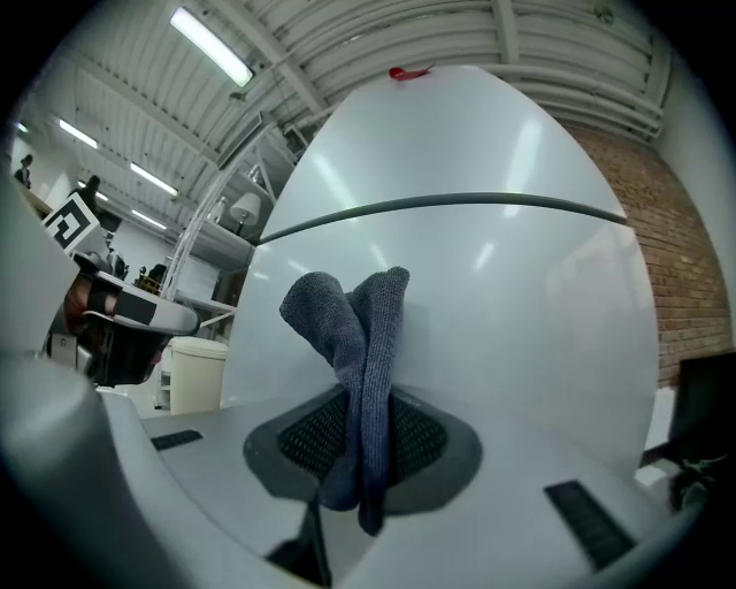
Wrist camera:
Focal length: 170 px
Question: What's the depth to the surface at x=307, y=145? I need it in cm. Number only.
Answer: 150.9

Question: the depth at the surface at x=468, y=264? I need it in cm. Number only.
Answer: 11.9

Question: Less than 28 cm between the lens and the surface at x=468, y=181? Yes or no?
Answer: Yes.

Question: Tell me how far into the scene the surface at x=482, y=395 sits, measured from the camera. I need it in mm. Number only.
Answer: 93

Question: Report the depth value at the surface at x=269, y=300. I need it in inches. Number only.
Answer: 7.9

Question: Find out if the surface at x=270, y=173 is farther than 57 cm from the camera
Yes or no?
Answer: Yes.

